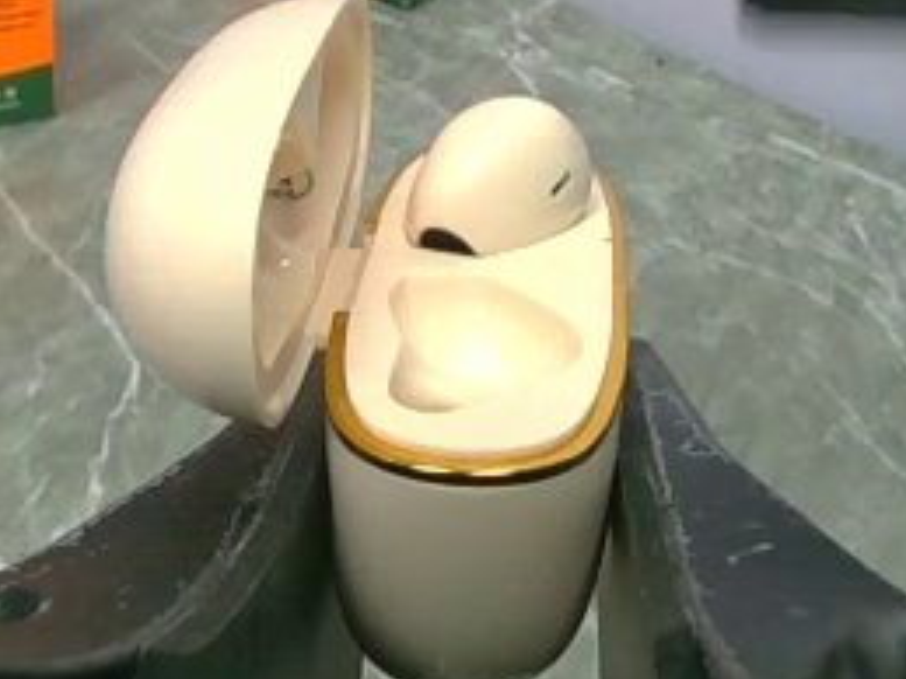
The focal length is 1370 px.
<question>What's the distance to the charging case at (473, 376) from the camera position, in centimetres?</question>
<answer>It's roughly 10.5 centimetres from the lens.</answer>
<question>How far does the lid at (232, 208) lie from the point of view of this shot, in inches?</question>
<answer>3.6 inches.</answer>
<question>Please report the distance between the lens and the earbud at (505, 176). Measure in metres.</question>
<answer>0.117 metres or so.</answer>
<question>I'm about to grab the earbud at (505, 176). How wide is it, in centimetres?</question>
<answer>Somewhere near 1.6 centimetres.</answer>
